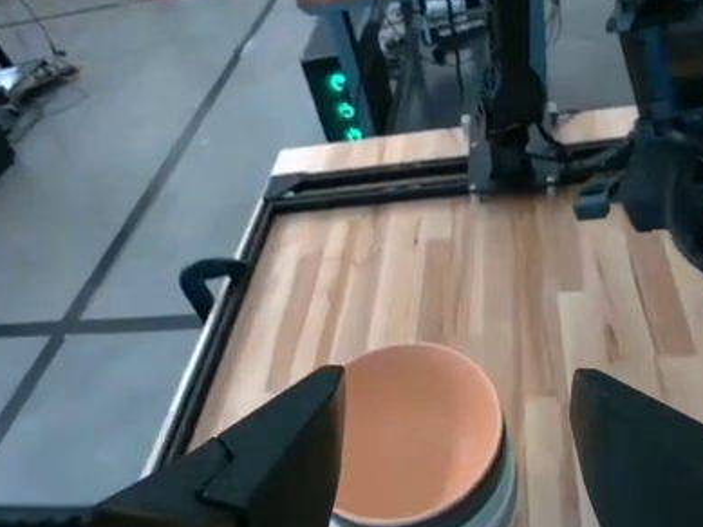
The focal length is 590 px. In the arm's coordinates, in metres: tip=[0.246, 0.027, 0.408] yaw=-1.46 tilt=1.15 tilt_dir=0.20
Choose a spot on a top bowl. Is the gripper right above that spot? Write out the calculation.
Top bowl: at (421, 406)
Spot straight below the gripper: below the picture
Gap right in the picture ≈ -0.065 m
Gap up in the picture ≈ 0.193 m
Picture right, in the arm's axes = (cos(yaw), sin(yaw)) = (cos(-1.46), sin(-1.46)) = (0.111, -0.994)
Picture up, in the arm's axes = (-sin(yaw), cos(yaw)) = (0.994, 0.111)
Move = gap right × picture right + gap up × picture up = -0.065 × (0.111, -0.994) + 0.193 × (0.994, 0.111) = (0.185, 0.086) m
Goal = tip + move = (0.246, 0.027) + (0.185, 0.086) = (0.431, 0.113) m
Length of the move = √(0.185² + 0.086²) = 0.204 m
Lined up (within 0.02 m)? 0.204 ≥ 0.02, so no
